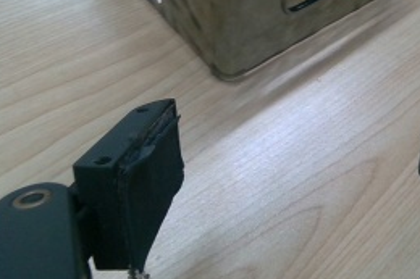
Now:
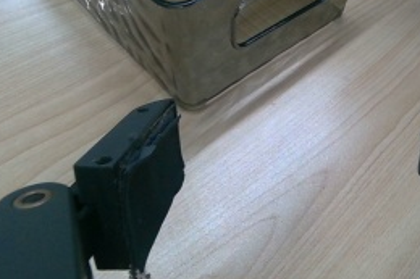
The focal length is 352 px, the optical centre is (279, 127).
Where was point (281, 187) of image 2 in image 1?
[327, 174]
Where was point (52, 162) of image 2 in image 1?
[73, 128]
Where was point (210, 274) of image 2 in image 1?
[246, 268]
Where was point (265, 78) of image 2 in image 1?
[310, 51]
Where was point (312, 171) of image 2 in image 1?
[361, 158]
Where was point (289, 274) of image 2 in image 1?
[336, 274]
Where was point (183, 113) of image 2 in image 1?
[218, 84]
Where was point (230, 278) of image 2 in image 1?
[268, 273]
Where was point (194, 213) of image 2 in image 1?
[229, 197]
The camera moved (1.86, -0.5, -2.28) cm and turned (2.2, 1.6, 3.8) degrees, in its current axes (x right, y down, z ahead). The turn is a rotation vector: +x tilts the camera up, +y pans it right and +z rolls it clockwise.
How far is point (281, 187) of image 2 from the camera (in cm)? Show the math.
Match in image 1: (327, 174)
Lens distortion: small
Without the rotation = (327, 174) rotated by (-2.2, -1.6, -3.8) degrees = (321, 185)
Shift in x = 321 - 281 = 40 px
Pixels from centre = 321 - 279 = 42 px
Depth = (focal length * move right - pixels from centre * move ahead) / shift = (352 * 1.86 - 42 * (-2.28)) / 40 = (654.72 - (-95.76)) / 40 = 750.48 / 40 = 18.8 cm
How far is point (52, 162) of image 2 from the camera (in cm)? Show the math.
Match in image 1: (73, 128)
Lens distortion: small
Without the rotation = (73, 128) rotated by (-2.2, -1.6, -3.8) degrees = (60, 156)
Shift in x = 60 - 52 = 8 px, too small to triangulate
Depth ~ 18.2 cm
